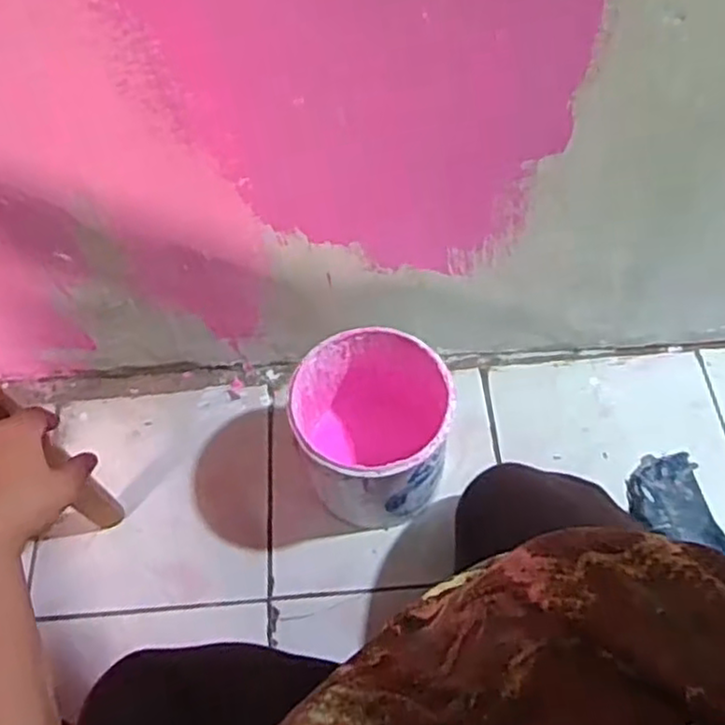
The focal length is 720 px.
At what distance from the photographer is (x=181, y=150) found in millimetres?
663

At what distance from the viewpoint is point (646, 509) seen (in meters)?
0.852

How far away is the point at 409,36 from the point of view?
569 mm

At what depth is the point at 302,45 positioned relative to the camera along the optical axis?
57.9 centimetres

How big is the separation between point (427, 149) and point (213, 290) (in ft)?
1.043

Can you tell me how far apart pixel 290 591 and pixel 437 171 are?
50.3 cm

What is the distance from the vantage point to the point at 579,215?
76.7 centimetres

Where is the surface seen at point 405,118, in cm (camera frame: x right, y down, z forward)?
(3.9, -22.0, 64.4)

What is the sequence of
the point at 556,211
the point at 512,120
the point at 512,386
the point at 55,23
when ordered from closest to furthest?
1. the point at 55,23
2. the point at 512,120
3. the point at 556,211
4. the point at 512,386

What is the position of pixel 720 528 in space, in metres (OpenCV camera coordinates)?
(0.421, 0.195, 0.841)

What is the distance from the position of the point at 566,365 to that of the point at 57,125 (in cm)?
68.5

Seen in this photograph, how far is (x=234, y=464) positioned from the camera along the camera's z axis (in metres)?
0.922

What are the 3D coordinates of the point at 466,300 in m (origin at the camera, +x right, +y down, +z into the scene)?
(0.128, -0.076, 0.880)

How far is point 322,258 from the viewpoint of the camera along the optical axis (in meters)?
0.803

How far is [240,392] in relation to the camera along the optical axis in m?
0.965

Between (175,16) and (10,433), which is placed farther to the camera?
(175,16)

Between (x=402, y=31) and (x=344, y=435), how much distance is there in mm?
476

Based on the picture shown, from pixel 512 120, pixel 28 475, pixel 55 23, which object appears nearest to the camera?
pixel 28 475

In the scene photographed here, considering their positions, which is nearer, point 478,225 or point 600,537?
point 600,537

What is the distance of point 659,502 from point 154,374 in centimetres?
68.1

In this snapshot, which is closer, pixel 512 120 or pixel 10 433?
pixel 10 433

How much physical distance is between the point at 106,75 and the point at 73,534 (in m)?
0.564

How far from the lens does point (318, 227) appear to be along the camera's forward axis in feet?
2.501
